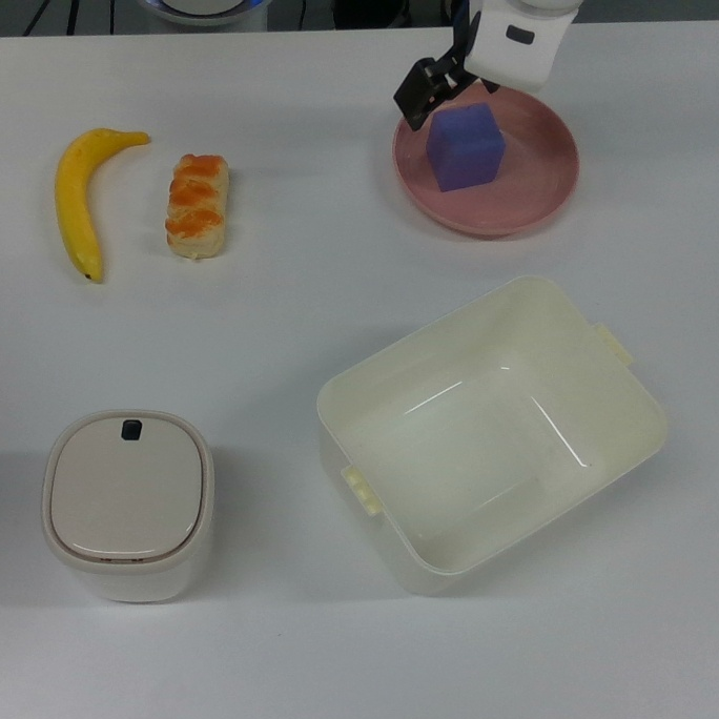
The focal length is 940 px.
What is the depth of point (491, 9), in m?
0.711
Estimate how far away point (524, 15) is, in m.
0.711
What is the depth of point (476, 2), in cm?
72.8
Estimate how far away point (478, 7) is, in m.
0.724
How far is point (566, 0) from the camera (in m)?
0.696
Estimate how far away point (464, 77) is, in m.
0.837
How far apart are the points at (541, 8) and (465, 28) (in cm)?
8.9
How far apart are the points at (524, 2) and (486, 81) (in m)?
0.227
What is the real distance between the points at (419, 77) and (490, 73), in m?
0.108
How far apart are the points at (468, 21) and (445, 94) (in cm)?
8.5
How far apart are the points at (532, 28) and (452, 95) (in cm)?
13.9
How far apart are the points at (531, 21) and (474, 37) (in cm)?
4.3
